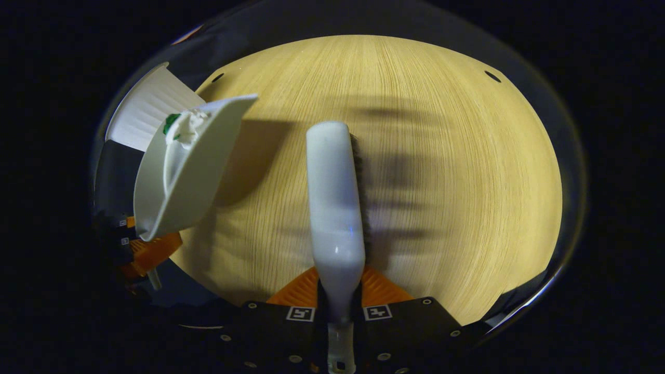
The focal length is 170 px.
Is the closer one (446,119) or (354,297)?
(354,297)

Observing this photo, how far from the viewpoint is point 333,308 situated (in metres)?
0.09

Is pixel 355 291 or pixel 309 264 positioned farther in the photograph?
pixel 309 264

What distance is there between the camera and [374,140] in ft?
0.46

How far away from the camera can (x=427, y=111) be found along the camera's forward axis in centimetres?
13.4

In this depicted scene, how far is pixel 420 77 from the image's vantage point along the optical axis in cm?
14.1

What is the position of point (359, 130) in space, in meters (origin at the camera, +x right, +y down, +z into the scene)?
(0.024, -0.063, 0.143)

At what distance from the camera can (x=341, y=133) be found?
118mm

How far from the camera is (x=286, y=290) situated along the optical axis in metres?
0.08

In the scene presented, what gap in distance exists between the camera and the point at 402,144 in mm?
134

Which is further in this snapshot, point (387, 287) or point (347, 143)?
point (347, 143)

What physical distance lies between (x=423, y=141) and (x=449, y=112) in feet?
0.20

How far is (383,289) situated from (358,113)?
6.57 inches

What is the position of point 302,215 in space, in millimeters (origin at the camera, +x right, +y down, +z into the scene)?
(-27, 24, 140)

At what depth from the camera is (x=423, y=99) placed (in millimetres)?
136

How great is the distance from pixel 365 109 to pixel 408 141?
55 mm

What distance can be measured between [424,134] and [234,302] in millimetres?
313
